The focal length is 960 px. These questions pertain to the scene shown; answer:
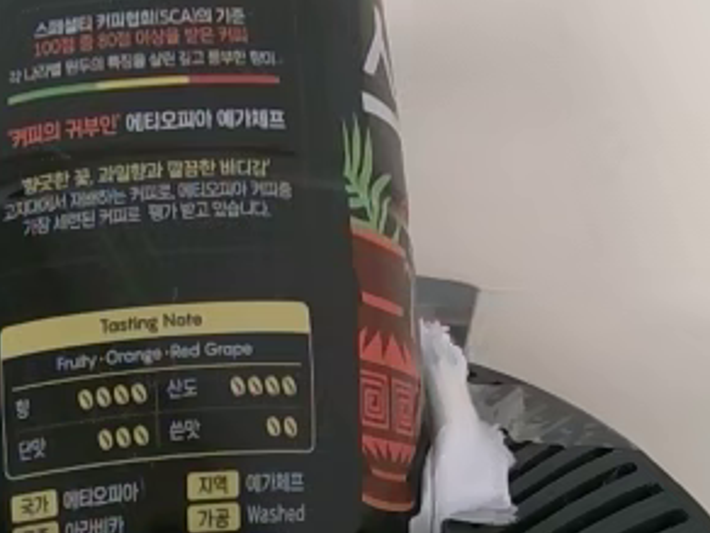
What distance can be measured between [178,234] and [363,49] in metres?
0.032

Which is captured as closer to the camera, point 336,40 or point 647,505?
point 647,505

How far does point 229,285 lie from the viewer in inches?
3.85

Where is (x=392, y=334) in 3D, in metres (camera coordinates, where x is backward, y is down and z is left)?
(-0.104, 0.007, -0.004)

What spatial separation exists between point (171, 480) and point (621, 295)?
139 millimetres

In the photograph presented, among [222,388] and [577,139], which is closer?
[222,388]

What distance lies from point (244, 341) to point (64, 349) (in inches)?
0.72

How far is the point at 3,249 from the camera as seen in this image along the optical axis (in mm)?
98

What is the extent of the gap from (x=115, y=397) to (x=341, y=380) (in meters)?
0.023

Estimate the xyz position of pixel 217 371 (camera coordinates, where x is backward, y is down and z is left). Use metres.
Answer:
(-0.095, 0.010, 0.014)

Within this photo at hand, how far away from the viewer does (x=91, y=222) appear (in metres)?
0.098

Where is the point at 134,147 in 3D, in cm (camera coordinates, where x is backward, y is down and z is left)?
(-10.1, -1.2, 2.3)

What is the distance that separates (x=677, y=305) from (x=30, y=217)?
147mm

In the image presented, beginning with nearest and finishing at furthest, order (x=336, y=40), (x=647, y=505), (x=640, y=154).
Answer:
(x=647, y=505) < (x=336, y=40) < (x=640, y=154)

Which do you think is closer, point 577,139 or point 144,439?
point 144,439

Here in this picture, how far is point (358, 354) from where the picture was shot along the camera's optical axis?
0.100 meters

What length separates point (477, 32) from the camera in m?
0.247

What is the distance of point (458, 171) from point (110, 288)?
0.144m

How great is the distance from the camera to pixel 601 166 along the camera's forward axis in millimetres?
223

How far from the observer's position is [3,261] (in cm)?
9.7

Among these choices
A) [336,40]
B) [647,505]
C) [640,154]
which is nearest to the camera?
[647,505]

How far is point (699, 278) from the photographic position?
0.207 m

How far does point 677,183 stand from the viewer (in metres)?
0.218
